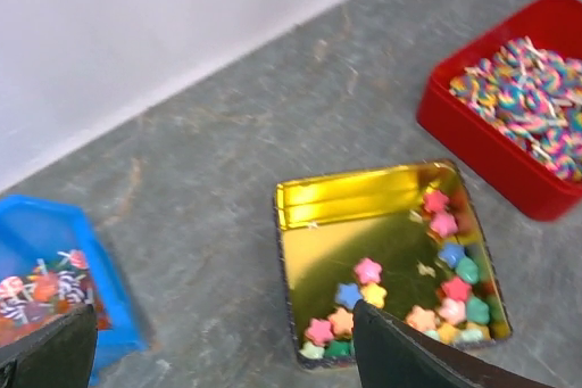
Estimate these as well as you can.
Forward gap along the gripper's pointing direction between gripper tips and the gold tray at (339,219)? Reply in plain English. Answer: The along-axis distance from the fingertips to the gold tray works out to 9.2 in.
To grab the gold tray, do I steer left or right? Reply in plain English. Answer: To grasp the gold tray, the jaws have to slide right.
